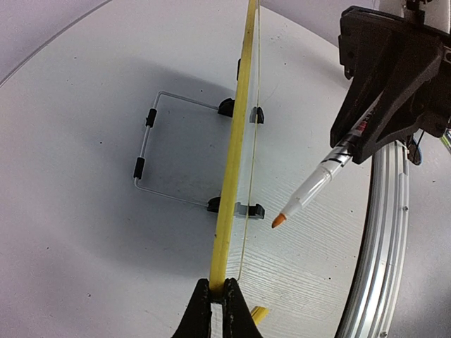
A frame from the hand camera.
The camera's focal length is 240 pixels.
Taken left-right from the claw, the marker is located 5.4 cm right.
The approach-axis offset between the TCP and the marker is 3.2 cm.
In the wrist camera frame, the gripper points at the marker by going up.
